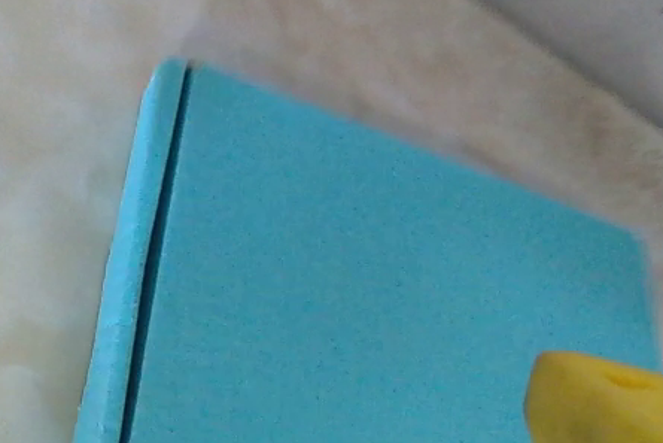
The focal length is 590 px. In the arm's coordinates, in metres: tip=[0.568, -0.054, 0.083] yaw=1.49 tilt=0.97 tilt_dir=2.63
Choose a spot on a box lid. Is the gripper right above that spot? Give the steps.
Box lid: at (376, 324)
Where the gripper would land: (164, 385)
Error right in the picture ≈ 0.057 m
Error up in the picture ≈ 0.017 m
Picture right, in the arm's axes = (cos(yaw), sin(yaw)) = (cos(1.49), sin(1.49)) = (0.081, 0.997)
Picture up, in the arm's axes = (-sin(yaw), cos(yaw)) = (-0.997, 0.081)
Move = error right × picture right + error up × picture up = 0.057 × (0.081, 0.997) + 0.017 × (-0.997, 0.081) = (-0.012, 0.058) m
Target = tip + move = (0.568, -0.054) + (-0.012, 0.058) = (0.556, 0.004) m
Distance to move = √((-0.012)² + 0.058²) = 0.059 m
Lined up (within 0.02 m)? 0.059 ≥ 0.02, so no
